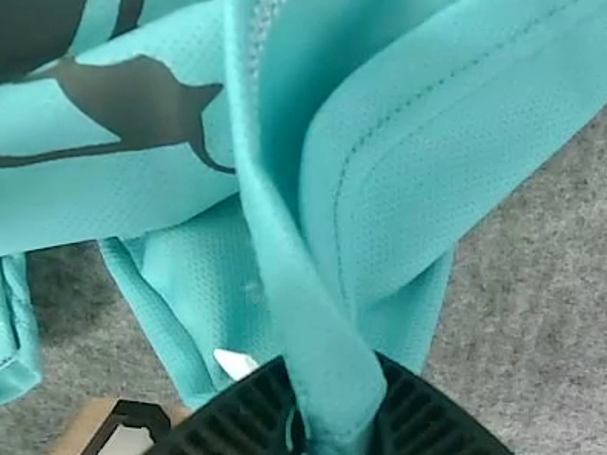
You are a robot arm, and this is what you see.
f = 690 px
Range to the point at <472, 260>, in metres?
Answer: Approximately 0.189 metres.
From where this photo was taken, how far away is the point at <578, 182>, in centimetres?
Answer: Approximately 17.3 centimetres.
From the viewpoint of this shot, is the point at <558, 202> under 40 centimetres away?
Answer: Yep.
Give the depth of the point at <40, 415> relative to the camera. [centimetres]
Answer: Approximately 24.2 centimetres.
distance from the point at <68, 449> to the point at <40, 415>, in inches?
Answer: Approximately 0.7 inches.
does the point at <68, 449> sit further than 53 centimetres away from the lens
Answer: Nope.
